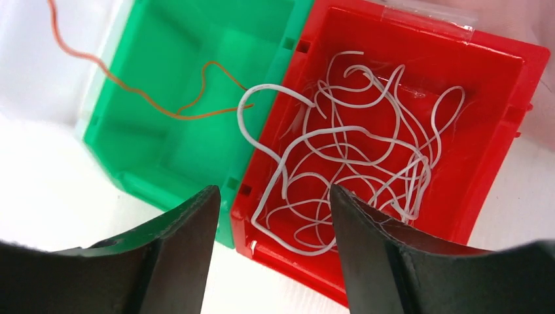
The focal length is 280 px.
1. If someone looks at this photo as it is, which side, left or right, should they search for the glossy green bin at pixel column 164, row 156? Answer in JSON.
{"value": "left"}
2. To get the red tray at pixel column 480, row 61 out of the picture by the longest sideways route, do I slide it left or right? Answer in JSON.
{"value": "left"}
